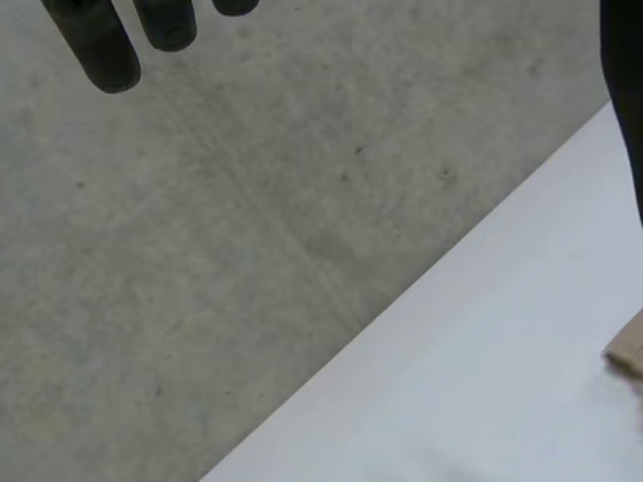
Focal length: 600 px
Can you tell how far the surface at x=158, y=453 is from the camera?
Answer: 63.8 centimetres
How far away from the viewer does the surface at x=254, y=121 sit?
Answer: 68.2 centimetres
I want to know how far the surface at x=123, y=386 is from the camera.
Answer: 63.1 centimetres
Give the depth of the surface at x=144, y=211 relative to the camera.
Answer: 64.4 centimetres
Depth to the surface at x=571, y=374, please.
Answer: 36.1 centimetres
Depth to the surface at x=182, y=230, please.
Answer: 65.5 centimetres
